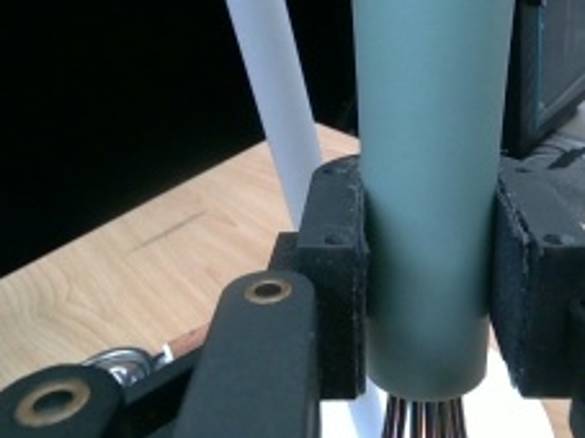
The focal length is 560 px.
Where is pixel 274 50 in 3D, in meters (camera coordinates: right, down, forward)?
(-0.006, -0.056, 0.185)

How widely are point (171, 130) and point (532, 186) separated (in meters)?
1.313

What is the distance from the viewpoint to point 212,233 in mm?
588

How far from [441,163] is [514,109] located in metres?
1.613

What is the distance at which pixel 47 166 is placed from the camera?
1.223m

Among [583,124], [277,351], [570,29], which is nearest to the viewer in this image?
[277,351]

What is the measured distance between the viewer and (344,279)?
7.6 centimetres

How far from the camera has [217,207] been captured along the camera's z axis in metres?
0.625

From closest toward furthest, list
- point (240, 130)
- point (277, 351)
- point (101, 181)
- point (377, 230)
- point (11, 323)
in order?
1. point (277, 351)
2. point (377, 230)
3. point (11, 323)
4. point (101, 181)
5. point (240, 130)

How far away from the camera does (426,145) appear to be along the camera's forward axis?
0.081 metres

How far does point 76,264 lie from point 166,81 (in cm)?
78.2

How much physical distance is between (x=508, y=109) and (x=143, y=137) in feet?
3.275

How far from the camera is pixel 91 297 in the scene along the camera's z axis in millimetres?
549

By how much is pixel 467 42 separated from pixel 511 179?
28 mm

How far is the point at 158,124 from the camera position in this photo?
52.16 inches

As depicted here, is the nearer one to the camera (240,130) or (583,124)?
(240,130)

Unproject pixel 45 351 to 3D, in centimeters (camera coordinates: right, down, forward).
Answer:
(-19.8, 10.7, 50.4)

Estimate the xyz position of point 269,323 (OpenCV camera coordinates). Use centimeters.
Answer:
(-0.2, 1.2, 6.8)

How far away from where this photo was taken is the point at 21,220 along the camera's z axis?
1.232 metres

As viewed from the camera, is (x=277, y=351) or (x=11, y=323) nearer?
(x=277, y=351)

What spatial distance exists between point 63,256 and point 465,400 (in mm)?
438

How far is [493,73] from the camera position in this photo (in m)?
0.078

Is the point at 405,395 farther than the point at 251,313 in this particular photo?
Yes
